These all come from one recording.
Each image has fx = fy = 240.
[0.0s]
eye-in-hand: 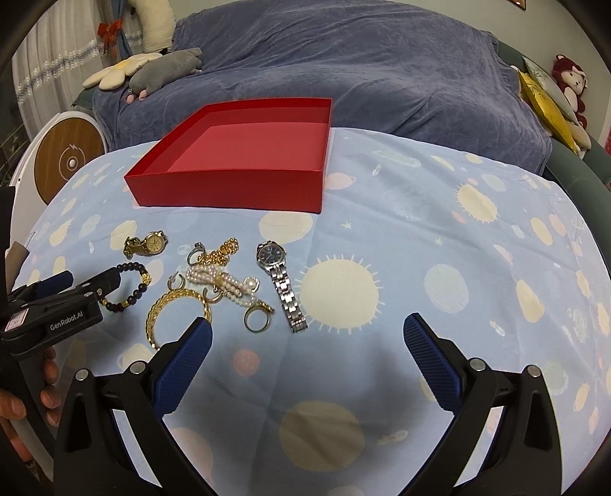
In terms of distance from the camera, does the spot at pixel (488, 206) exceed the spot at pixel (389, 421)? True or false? true
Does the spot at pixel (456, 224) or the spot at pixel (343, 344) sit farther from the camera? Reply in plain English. Of the pair the spot at pixel (456, 224) and the spot at pixel (343, 344), the one farther out is the spot at pixel (456, 224).
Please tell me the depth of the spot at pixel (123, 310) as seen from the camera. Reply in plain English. Judging by eye, the spot at pixel (123, 310) is 16.3 centimetres from the camera.
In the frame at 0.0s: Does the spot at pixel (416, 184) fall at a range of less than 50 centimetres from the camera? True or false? true
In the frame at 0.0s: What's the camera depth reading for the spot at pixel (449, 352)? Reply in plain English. The range from the camera to the spot at pixel (449, 352) is 7.1 centimetres.
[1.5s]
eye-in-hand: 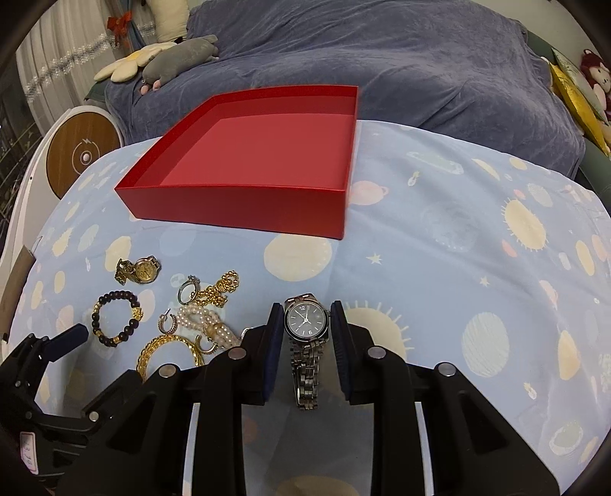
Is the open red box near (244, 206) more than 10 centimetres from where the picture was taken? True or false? true
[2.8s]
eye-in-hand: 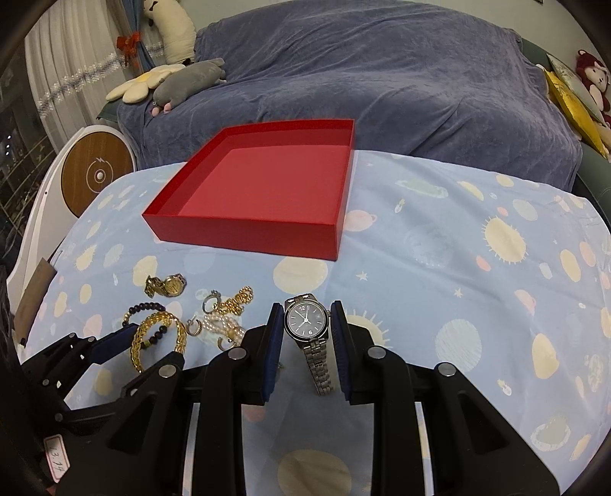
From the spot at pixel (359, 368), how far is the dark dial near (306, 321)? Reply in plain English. The spot at pixel (359, 368) and the dark dial near (306, 321) sit about 4.7 centimetres from each other.
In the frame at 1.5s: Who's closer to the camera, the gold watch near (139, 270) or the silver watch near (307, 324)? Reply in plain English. Checking the gold watch near (139, 270) against the silver watch near (307, 324), the one with less depth is the silver watch.
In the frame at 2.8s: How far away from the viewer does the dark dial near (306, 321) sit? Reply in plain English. The estimated depth of the dark dial near (306, 321) from the camera is 11.4 centimetres.
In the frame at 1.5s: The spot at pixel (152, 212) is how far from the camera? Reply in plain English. The camera sees the spot at pixel (152, 212) at a depth of 20.7 centimetres.
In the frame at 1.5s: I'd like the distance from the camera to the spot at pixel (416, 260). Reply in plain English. The distance from the camera to the spot at pixel (416, 260) is 16.4 centimetres.
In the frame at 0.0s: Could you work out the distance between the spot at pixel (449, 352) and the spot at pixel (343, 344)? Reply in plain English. Measured point to point, the spot at pixel (449, 352) and the spot at pixel (343, 344) are 9.1 centimetres apart.
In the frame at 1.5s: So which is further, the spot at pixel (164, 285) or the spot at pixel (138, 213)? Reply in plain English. Of the spot at pixel (164, 285) and the spot at pixel (138, 213), the one sitting further away is the spot at pixel (138, 213).
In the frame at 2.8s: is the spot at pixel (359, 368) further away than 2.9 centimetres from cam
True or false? true
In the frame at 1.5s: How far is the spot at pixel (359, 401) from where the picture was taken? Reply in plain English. Relative to the camera, the spot at pixel (359, 401) sits at a depth of 6.3 centimetres.
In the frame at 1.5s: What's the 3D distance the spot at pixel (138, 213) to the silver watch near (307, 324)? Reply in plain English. Measured point to point, the spot at pixel (138, 213) and the silver watch near (307, 324) are 23.1 centimetres apart.
